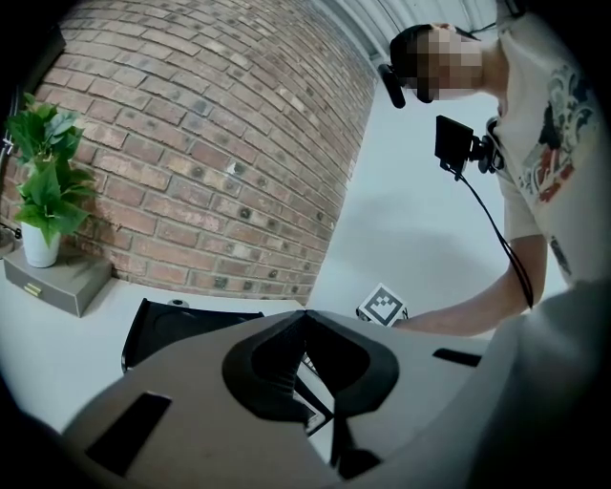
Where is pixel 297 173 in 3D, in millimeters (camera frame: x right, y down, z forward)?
(-24, -259, 519)

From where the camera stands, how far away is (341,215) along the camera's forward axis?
0.724 meters

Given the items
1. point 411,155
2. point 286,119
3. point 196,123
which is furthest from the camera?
point 411,155

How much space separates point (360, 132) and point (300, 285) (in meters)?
0.930

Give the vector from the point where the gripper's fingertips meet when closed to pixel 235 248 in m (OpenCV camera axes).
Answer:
(-0.226, -0.030, 0.326)

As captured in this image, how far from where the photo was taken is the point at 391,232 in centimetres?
54.5

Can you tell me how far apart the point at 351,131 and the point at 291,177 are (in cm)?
50.7

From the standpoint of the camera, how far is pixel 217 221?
383 millimetres

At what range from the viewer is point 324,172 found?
60.2 cm

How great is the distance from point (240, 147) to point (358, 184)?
0.577m

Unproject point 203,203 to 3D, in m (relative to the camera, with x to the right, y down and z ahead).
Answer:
(-0.278, -0.104, 0.349)

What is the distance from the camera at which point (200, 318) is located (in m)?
0.213

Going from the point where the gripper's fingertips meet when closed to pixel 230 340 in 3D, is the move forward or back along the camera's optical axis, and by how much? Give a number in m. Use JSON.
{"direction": "back", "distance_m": 0.052}

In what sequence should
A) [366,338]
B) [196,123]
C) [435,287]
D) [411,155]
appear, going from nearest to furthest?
[366,338] → [196,123] → [435,287] → [411,155]

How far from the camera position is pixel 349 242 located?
66.0cm

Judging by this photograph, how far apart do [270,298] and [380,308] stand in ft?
1.491

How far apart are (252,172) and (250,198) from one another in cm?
8.2

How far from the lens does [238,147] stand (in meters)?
0.367

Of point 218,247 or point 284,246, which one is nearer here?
point 218,247

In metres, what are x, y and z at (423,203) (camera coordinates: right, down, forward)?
(0.482, -0.151, 0.474)

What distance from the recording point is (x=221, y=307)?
1.244ft

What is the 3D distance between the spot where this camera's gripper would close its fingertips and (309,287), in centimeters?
62.6

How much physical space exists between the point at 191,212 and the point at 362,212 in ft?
2.194

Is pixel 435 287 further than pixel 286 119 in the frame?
No

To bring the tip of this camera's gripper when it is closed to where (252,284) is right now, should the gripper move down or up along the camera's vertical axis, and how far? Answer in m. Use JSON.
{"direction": "down", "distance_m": 0.104}

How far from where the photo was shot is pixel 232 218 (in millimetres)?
411
